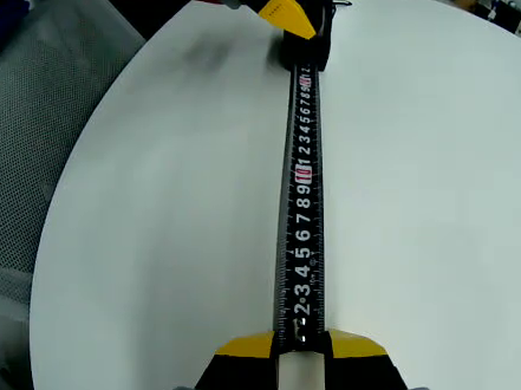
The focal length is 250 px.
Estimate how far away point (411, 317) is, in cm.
13.0
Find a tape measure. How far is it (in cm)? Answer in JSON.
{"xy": [300, 270], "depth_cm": 12.2}
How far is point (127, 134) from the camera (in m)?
0.194
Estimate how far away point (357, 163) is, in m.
0.172
